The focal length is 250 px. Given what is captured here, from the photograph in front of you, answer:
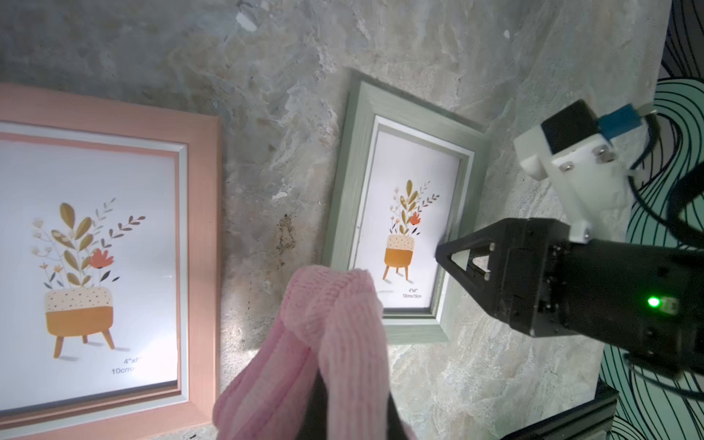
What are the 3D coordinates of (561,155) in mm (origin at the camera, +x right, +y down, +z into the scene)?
(152, -45, 175)

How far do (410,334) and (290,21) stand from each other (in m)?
0.266

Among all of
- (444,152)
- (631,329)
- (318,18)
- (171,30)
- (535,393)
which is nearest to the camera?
(631,329)

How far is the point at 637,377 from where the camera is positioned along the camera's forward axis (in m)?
0.427

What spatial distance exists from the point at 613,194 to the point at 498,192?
0.109 meters

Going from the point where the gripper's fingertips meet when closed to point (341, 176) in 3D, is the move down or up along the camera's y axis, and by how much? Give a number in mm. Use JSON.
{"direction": "up", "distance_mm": 86}

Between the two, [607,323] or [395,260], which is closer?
[607,323]

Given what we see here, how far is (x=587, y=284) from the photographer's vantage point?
5.83 inches

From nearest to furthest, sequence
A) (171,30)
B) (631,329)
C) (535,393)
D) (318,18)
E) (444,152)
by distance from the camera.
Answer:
1. (631,329)
2. (171,30)
3. (318,18)
4. (444,152)
5. (535,393)

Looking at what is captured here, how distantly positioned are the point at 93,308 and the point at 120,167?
0.082 metres

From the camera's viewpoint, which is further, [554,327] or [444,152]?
[444,152]

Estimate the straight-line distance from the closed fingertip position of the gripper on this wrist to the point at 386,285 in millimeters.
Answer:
133

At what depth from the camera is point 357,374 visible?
0.215 feet

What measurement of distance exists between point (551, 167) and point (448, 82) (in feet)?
0.371

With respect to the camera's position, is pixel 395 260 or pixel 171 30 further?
pixel 395 260

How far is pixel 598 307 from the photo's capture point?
0.143 m

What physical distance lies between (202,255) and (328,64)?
15.8 centimetres

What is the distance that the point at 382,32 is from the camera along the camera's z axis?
0.202 m

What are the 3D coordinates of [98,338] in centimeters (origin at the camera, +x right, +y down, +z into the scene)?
(-15.4, 6.7, 15.2)

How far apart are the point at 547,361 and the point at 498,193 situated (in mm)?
261

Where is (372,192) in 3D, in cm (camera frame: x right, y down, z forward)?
(2.1, -2.4, 20.5)

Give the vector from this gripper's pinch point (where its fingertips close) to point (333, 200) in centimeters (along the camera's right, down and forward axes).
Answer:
(-1.1, -6.8, 10.7)

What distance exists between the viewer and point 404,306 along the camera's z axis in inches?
9.16

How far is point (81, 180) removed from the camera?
0.464 feet

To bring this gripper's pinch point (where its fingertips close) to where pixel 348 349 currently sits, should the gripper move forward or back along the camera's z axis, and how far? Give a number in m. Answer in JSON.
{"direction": "back", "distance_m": 0.026}

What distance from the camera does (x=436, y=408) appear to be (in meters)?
0.281

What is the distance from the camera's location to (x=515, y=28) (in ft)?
0.827
